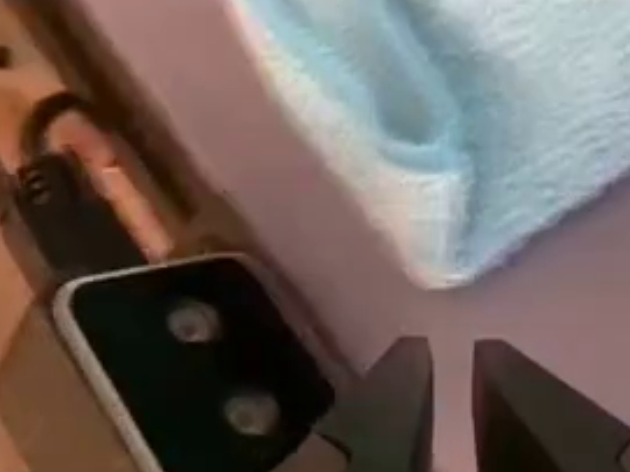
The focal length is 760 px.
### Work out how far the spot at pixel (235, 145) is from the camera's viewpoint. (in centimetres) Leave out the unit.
17.4

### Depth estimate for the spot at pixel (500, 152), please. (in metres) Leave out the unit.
0.144

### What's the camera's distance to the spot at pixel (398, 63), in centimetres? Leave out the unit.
15.1

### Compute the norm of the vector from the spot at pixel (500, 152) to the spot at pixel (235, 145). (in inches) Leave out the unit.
2.4

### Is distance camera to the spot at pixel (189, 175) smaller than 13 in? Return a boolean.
true

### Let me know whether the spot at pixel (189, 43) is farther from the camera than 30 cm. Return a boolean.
false

